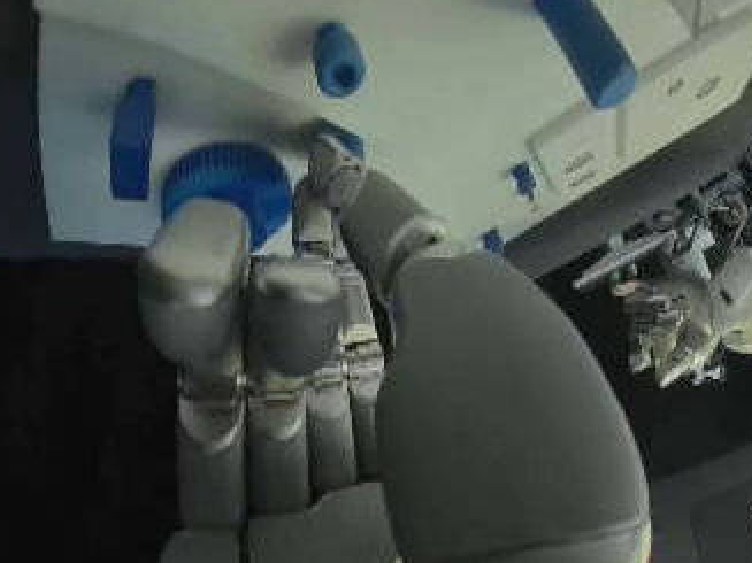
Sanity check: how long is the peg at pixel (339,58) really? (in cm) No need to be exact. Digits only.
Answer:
2
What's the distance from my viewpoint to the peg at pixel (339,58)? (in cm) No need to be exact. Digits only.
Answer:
6
